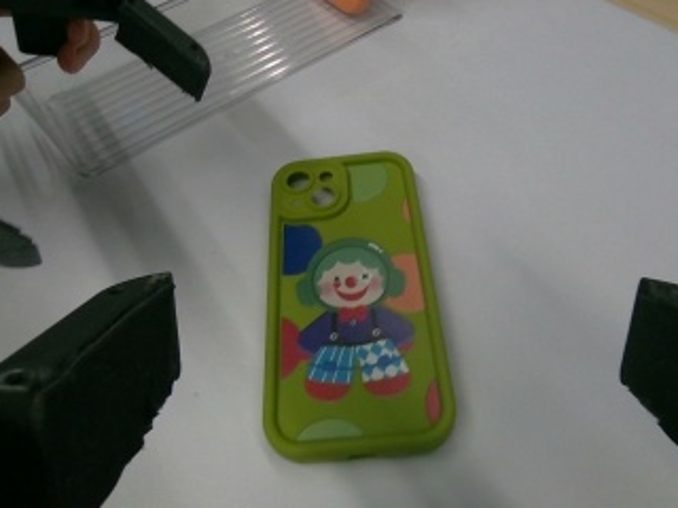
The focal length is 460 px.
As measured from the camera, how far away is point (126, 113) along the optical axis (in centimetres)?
31.2

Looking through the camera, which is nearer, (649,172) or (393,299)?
(393,299)

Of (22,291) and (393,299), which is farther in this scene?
(22,291)

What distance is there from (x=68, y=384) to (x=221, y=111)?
271 millimetres

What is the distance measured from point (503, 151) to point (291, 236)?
0.423 ft

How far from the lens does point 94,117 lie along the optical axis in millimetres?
314

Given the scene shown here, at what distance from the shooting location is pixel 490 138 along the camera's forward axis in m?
0.263

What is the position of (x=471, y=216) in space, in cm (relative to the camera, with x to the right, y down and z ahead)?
(6.8, -1.9, 23.5)

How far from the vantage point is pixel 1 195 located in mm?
286

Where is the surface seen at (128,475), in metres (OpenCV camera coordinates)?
(-0.085, 0.089, 0.187)

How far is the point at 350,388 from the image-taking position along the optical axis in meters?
0.184

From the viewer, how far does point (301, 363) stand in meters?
0.192

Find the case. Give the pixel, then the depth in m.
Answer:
(354, 307), 0.203 m

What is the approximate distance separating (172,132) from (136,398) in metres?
0.256

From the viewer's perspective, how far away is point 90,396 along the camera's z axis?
0.211 ft

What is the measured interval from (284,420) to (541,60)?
0.271m

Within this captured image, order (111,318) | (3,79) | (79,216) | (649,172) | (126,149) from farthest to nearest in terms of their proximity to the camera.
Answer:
(126,149) > (79,216) > (649,172) > (3,79) > (111,318)

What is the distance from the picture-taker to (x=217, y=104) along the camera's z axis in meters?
0.307
